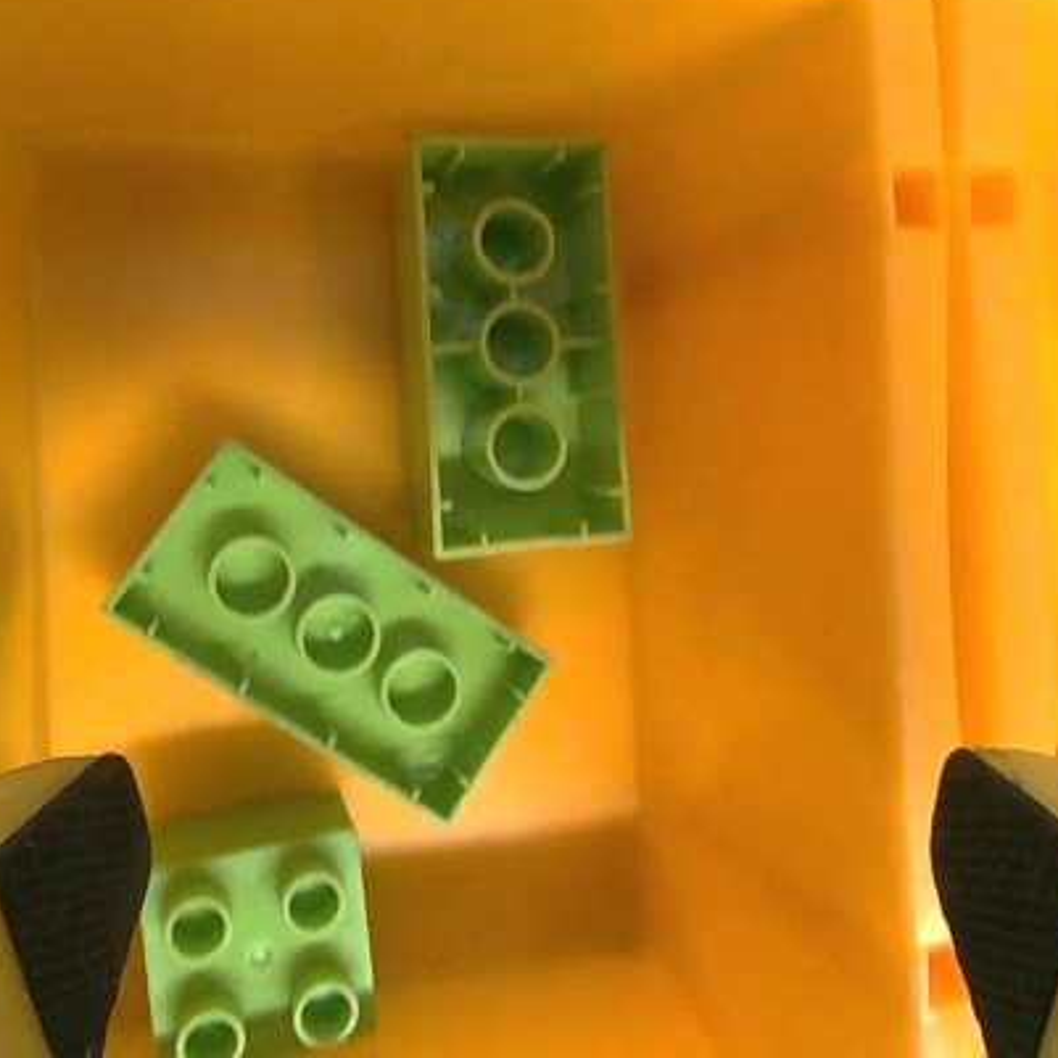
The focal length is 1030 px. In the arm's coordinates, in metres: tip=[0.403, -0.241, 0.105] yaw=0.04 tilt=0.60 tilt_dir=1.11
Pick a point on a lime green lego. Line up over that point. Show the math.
Lime green lego: at (257, 584)
Going straight down, the gripper lands at: (410, 690)
Error right in the picture ≈ -0.021 m
Error up in the picture ≈ 0.017 m
Picture right, in the arm's axes = (cos(yaw), sin(yaw)) = (cos(0.04), sin(0.04)) = (0.999, 0.040)
Picture up, in the arm's axes = (-sin(yaw), cos(yaw)) = (-0.040, 0.999)
Move = error right * picture right + error up * picture up = -0.021 * (0.999, 0.040) + 0.017 * (-0.040, 0.999) = (-0.022, 0.016) m
Goal = tip + move = (0.403, -0.241) + (-0.022, 0.016) = (0.381, -0.225) m
Distance to move = sqrt((-0.022)^2 + 0.016^2) = 0.027 m
Lined up already (within 0.02 m)? 0.027 >= 0.02, so no
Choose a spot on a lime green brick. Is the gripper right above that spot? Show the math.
Lime green brick: at (257, 945)
Going straight down, the gripper lands at: (410, 690)
Error right in the picture ≈ -0.021 m
Error up in the picture ≈ -0.035 m
Picture right, in the arm's axes = (cos(yaw), sin(yaw)) = (cos(0.04), sin(0.04)) = (0.999, 0.040)
Picture up, in the arm's axes = (-sin(yaw), cos(yaw)) = (-0.040, 0.999)
Move = error right * picture right + error up * picture up = -0.021 * (0.999, 0.040) + (-0.035) * (-0.040, 0.999) = (-0.020, -0.036) m
Goal = tip + move = (0.403, -0.241) + (-0.020, -0.036) = (0.383, -0.277) m
Distance to move = sqrt((-0.020)^2 + (-0.036)^2) = 0.041 m
Lined up (within 0.02 m)? 0.041 >= 0.02, so no
